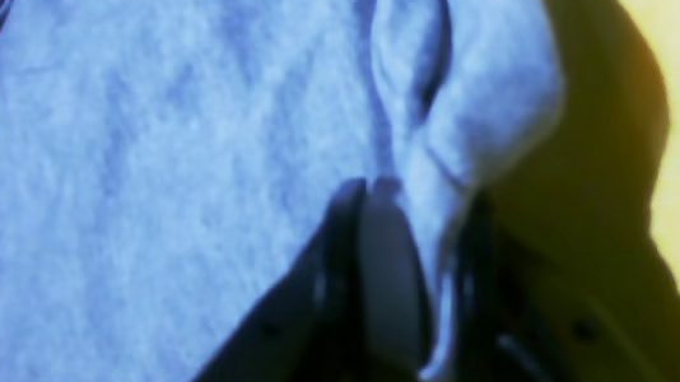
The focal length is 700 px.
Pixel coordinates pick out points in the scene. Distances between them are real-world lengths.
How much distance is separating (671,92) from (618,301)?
3.4cm

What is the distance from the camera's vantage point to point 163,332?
0.17 m

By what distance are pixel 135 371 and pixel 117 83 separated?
0.235ft

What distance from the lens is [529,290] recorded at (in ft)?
0.28

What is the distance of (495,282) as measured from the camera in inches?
3.58

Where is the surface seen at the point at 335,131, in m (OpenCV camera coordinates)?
(0.000, -0.011, 0.139)

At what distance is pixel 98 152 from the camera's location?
0.19 meters

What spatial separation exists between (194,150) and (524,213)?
0.08 metres

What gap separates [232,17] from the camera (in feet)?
0.53

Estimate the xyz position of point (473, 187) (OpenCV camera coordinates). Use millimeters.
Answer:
(20, 0, 101)

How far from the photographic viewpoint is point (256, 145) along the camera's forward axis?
0.15 m

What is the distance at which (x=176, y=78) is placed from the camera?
0.17 metres

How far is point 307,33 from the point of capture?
147 millimetres

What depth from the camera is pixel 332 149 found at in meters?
0.14

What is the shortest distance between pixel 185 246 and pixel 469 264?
0.09 m

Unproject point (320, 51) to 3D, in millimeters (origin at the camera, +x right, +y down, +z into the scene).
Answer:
(-3, -27, 144)

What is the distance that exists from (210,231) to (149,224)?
0.071 feet
